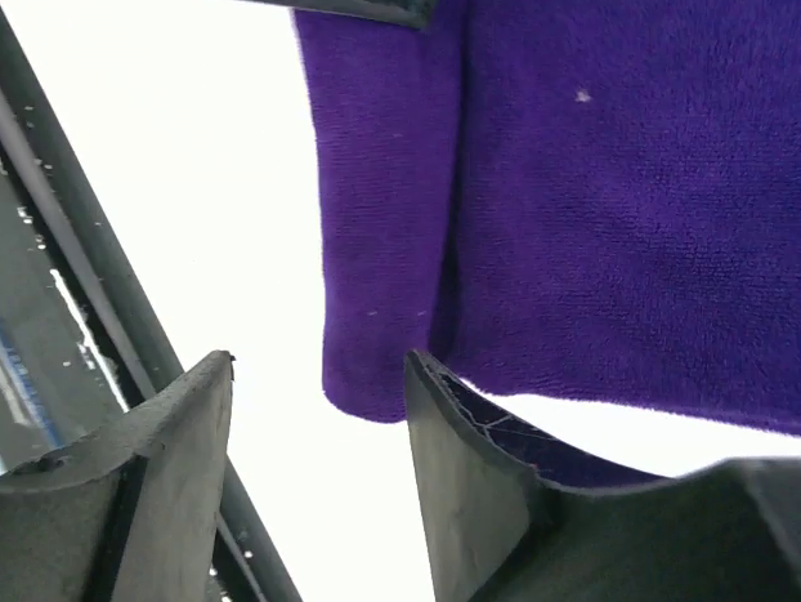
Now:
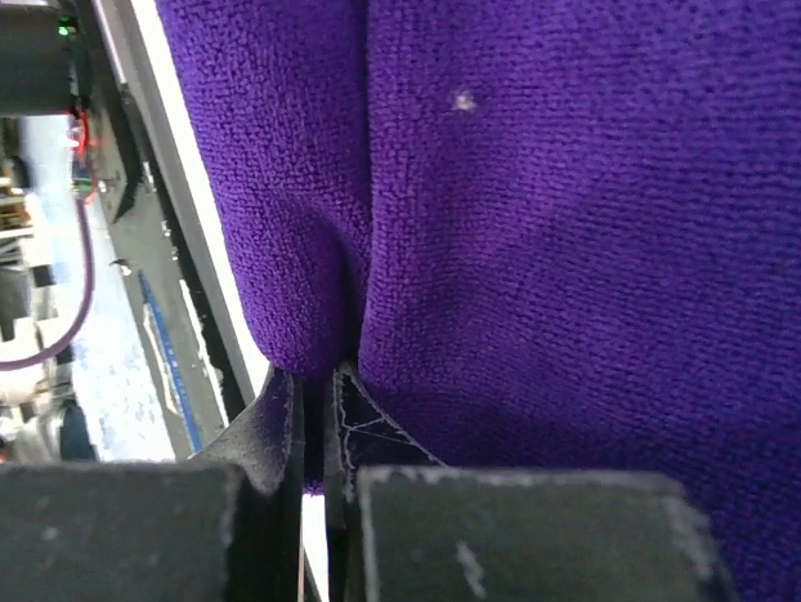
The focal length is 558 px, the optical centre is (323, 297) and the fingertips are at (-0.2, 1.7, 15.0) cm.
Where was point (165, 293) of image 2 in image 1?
[16, 289]
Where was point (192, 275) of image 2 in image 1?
[63, 265]
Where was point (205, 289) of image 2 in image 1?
[81, 279]
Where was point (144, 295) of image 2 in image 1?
out of view
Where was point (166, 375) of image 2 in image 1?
[11, 386]
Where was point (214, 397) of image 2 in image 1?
[107, 388]
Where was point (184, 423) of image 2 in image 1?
[45, 432]
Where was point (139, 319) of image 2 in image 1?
out of view
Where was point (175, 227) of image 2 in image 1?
[36, 214]
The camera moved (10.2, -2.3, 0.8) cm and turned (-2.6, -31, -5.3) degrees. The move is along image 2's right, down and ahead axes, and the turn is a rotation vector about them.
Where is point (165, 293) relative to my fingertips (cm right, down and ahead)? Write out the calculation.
Same point in image 1: (16, 289)
Lens distortion: small
Without the rotation = (16, 289) rotated by (2.6, 31, 5.3) degrees = (346, 254)
Disparity in x = 346 - 165 = 181 px
Pixels from centre = 346 - 323 = 23 px
Depth = (focal length * move right - pixels from centre * move ahead) / disparity = (558 * 10.2 - 23 * 0.8) / 181 = (5691.6 - 18.4) / 181 = 5673.2 / 181 = 31.3 cm
Right of the camera = (x - centre x) * depth / focal length = (165 - 323) * 31.3 / 558 = -8.9 cm
Down from the camera = (y - centre y) * depth / focal length = (293 - 297) * 31.3 / 558 = -0.2 cm
Offset = (right, down, depth) - fingertips = (-8.9, -0.2, 31.3) - (-0.2, 1.7, 15.0) = (-8.7, -1.9, 16.3) cm
Between the fingers? no
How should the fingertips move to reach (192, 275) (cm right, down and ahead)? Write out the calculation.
Same point in image 1: (63, 265)
Lens distortion: small
Without the rotation = (63, 265) rotated by (2.6, 31, 5.3) degrees = (386, 234)
Disparity in x = 386 - 192 = 194 px
Pixels from centre = 386 - 323 = 63 px
Depth = (focal length * move right - pixels from centre * move ahead) / disparity = (558 * 10.2 - 63 * 0.8) / 194 = (5691.6 - 50.4) / 194 = 5641.2 / 194 = 29.1 cm
Right of the camera = (x - centre x) * depth / focal length = (192 - 323) * 29.1 / 558 = -6.8 cm
Down from the camera = (y - centre y) * depth / focal length = (275 - 297) * 29.1 / 558 = -1.1 cm
Offset = (right, down, depth) - fingertips = (-6.8, -1.1, 29.1) - (-0.2, 1.7, 15.0) = (-6.6, -2.8, 14.1) cm
Between the fingers? no
